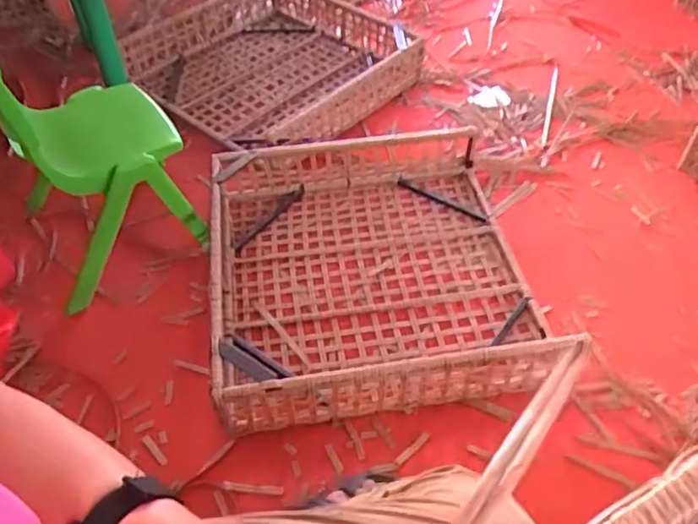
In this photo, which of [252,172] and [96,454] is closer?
[96,454]

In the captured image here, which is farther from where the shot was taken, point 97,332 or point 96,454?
point 97,332

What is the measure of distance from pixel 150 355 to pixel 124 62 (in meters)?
0.787

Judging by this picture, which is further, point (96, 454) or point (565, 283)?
point (565, 283)

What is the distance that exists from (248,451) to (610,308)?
0.752 meters

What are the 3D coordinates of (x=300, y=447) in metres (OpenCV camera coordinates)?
(-0.080, 0.307, 0.957)

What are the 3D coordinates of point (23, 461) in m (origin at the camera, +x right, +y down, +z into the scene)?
(-0.200, 0.123, 0.354)

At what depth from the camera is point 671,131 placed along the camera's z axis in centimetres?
147.9

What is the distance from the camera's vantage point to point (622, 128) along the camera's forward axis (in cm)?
147.8

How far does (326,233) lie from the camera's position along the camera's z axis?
123.1 centimetres

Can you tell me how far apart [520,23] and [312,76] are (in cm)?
64.8

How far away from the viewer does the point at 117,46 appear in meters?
1.417

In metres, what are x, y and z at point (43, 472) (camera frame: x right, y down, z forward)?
(-0.186, 0.128, 0.352)

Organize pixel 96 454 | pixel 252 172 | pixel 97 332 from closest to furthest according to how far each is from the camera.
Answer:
pixel 96 454
pixel 97 332
pixel 252 172

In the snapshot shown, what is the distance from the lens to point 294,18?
5.165 feet

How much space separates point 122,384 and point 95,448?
0.686 m

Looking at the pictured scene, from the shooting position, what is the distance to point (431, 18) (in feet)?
5.269

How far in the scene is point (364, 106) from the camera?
54.44 inches

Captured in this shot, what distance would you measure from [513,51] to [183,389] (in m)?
1.259

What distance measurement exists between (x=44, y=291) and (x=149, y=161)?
0.333m

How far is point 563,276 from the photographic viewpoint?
119.3cm

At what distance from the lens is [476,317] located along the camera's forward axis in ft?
3.654

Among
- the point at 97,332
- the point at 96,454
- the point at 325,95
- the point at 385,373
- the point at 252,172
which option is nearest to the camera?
the point at 96,454
